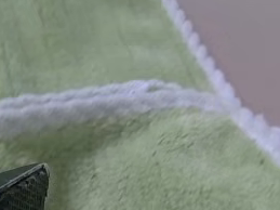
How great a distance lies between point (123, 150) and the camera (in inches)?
5.89

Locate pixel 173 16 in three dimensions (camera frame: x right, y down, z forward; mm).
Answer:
(19, -48, 239)

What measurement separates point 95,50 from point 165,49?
1.53 inches

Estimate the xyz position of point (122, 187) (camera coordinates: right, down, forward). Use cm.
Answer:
(-0.6, 2.8, 14.1)

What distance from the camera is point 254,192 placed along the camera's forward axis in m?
0.15

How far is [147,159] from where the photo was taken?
0.15 metres

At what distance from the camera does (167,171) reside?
0.14 metres

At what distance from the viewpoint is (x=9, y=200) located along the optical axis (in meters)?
0.08

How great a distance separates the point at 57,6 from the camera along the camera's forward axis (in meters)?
0.22

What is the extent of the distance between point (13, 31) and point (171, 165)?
0.340ft

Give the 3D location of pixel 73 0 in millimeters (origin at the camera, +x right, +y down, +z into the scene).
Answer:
(-34, -53, 226)

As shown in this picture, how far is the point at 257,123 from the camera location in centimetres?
18.9

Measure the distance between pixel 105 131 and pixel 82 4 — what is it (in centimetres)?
9.7

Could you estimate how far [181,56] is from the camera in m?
0.22

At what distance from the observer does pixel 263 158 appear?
0.16 m
